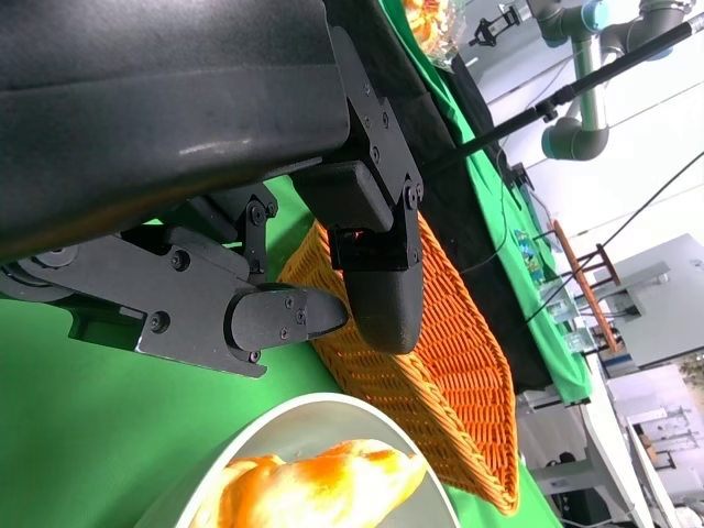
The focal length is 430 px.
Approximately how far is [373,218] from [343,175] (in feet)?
0.053

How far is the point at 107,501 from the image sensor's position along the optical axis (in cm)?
18.5

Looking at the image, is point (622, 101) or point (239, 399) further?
point (622, 101)

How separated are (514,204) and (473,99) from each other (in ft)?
1.023

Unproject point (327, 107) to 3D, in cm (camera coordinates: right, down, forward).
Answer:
(-0.6, -3.0, 8.2)

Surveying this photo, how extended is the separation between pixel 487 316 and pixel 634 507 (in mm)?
730

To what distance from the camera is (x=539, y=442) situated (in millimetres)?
2780

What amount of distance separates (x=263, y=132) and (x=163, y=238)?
3.5 centimetres

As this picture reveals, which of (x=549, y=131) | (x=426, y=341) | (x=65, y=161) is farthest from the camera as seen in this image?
(x=549, y=131)

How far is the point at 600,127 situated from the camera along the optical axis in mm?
1250

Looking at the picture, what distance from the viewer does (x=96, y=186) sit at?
5.2cm

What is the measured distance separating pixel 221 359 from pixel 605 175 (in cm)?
195.3

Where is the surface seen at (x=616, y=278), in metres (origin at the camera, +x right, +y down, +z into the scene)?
(0.711, 0.040, 1.180)

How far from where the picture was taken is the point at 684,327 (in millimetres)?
1168

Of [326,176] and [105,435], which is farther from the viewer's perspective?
[105,435]

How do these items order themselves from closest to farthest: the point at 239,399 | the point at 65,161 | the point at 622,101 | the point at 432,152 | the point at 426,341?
1. the point at 65,161
2. the point at 239,399
3. the point at 426,341
4. the point at 432,152
5. the point at 622,101

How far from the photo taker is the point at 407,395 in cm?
30.7

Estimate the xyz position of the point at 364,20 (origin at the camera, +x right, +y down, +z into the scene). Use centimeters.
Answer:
(0.9, -42.8, 74.9)

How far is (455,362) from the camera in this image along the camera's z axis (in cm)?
47.5

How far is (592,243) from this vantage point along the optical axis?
5.947 ft

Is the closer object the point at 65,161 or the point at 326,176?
the point at 65,161

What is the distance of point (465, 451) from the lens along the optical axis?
0.308 meters

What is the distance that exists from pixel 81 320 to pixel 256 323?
0.036 metres
